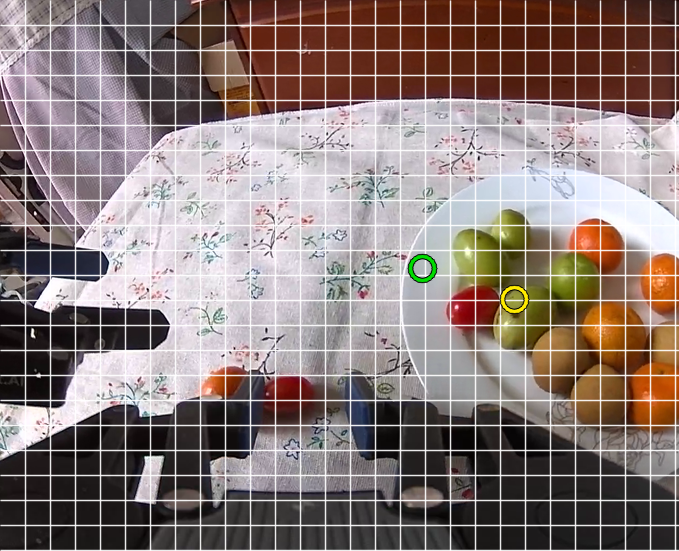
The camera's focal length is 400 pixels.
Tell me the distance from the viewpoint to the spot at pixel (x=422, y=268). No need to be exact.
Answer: 219 millimeters
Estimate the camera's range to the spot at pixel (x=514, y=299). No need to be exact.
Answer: 178 millimeters
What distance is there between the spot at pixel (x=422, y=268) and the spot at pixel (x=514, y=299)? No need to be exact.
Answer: 57 millimeters
